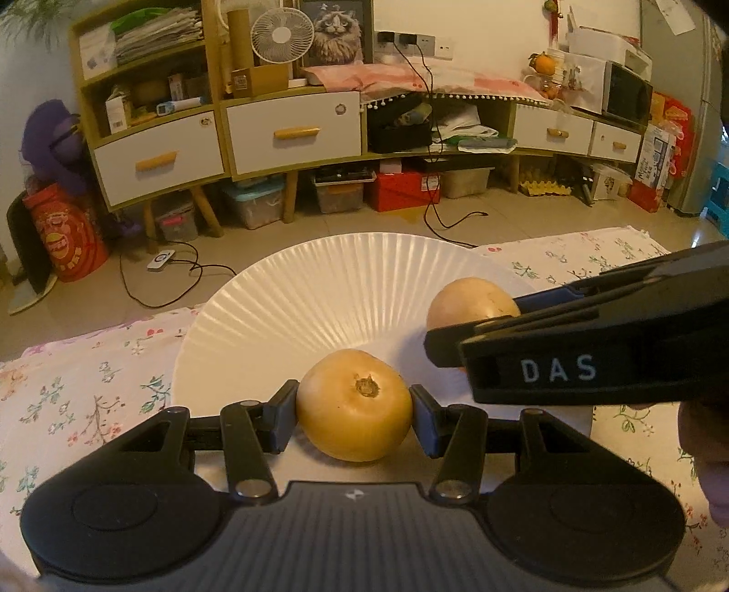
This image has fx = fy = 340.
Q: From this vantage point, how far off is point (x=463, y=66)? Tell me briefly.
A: It's about 101.5 cm away.
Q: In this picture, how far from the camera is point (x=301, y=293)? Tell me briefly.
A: 21.2 cm from the camera.
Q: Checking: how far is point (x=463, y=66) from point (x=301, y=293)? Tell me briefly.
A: About 132.1 cm, straight-line.
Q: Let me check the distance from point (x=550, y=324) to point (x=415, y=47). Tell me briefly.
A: It's about 127.0 cm.
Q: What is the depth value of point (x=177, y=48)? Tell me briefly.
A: 55.7 cm.
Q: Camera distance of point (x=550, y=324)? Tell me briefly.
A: It's 7.9 cm away.
